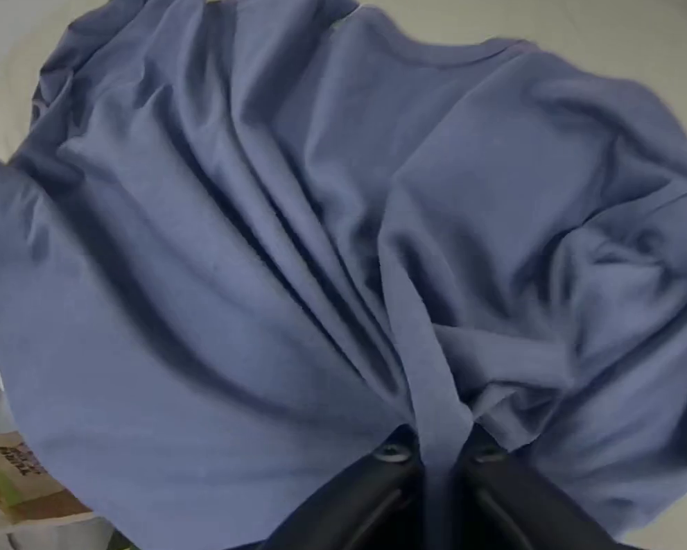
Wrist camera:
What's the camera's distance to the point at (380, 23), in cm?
From the viewpoint of this photo, the point at (380, 23) is 19.6 centimetres away.
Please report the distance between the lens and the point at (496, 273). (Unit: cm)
From the viewpoint of this photo, the point at (496, 273) is 14.1 centimetres away.
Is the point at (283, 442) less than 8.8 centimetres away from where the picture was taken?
no
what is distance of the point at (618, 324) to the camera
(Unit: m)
The range from the camera to the point at (618, 324) is 0.124 metres.
